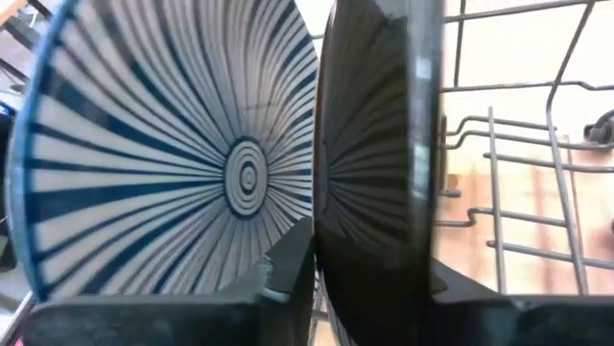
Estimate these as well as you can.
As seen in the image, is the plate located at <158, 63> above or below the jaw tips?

above

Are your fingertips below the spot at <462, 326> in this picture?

no

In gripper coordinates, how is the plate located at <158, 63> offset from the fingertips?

6.0 centimeters to the left, then 5.5 centimeters up, then 1.2 centimeters forward

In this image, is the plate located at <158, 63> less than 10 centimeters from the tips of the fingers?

yes

